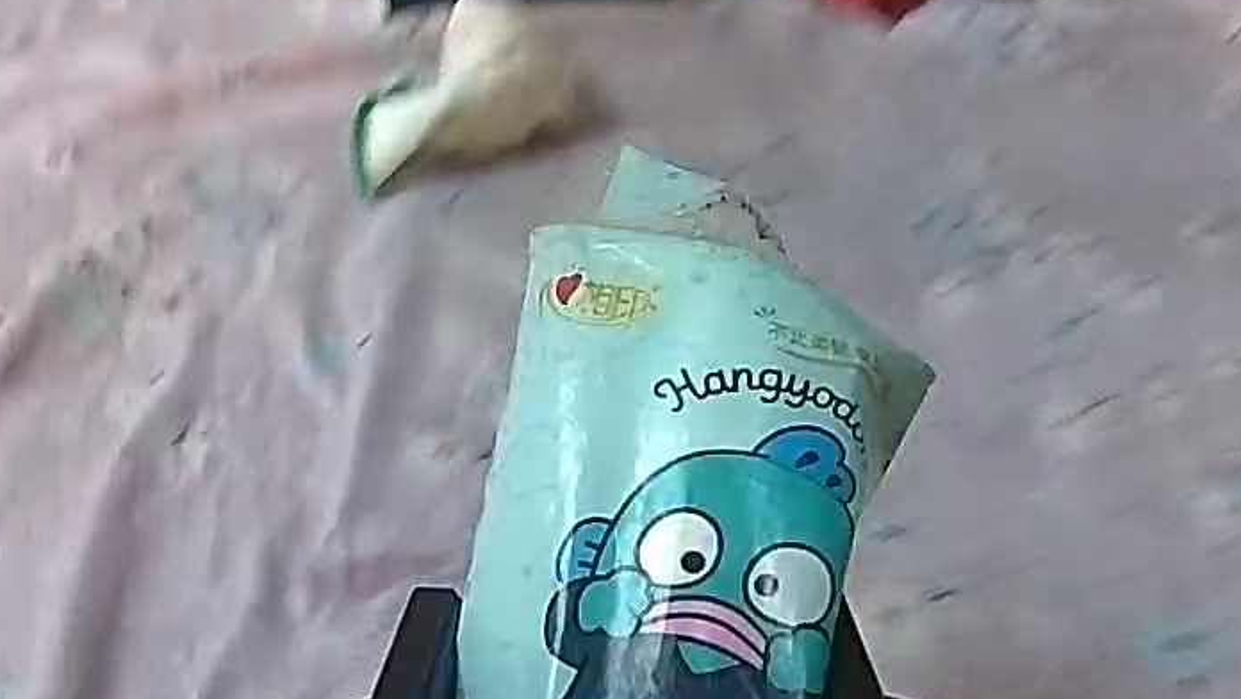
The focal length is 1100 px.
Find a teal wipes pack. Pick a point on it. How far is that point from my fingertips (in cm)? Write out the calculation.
Where the fingertips would meet: at (625, 619), depth ≈ 13.1 cm
Teal wipes pack: at (699, 430), depth ≈ 10.2 cm
Ahead = object depth - fingertip depth = 10.2 - 13.1 = -2.9 cm
Right of the fingertips ≈ 0.7 cm
Down from the fingertips ≈ -2.6 cm
Distance = sqrt(ahead^2 + right^2 + down^2) = sqrt((-2.9)^2 + 0.7^2 + (-2.6)^2) = 4.0 cm
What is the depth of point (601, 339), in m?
0.11
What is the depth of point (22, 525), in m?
0.30
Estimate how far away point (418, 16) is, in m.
0.50
